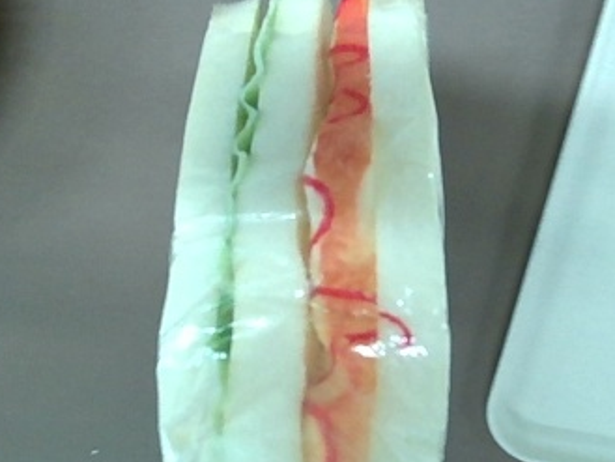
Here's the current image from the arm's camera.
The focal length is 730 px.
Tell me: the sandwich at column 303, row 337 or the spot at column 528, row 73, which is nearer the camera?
sandwich at column 303, row 337

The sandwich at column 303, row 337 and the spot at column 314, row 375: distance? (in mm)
6

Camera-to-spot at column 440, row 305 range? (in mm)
119

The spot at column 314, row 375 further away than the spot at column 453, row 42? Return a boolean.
False

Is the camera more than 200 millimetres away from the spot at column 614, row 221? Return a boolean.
True

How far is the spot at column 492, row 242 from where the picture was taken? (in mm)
339

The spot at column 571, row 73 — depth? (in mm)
307

